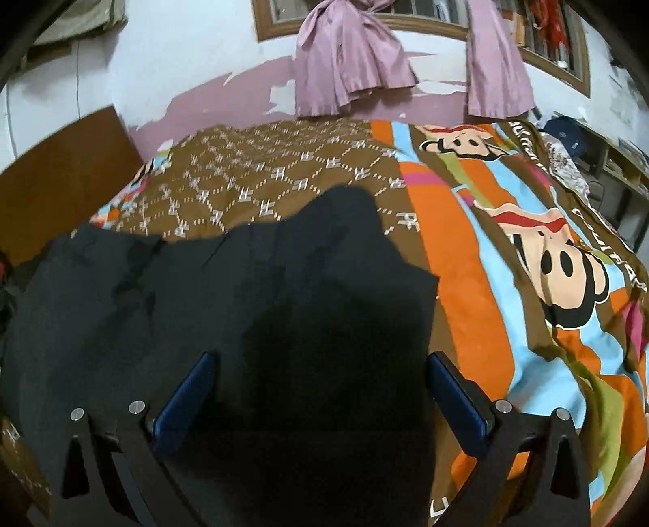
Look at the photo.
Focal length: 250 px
What is the distance between the surface at (483, 330) and the surface at (476, 429), measured point to point? I need it in inches.
=> approximately 5.8 in
Find the distance between the surface at (167, 150) and the camera. I need it in inches.
=> approximately 32.1 in
What is the depth value of the surface at (227, 168)? I need it in inches.
=> approximately 19.7 in
For the surface at (476, 429) and the surface at (384, 214), which is farther from the camera?
=> the surface at (384, 214)
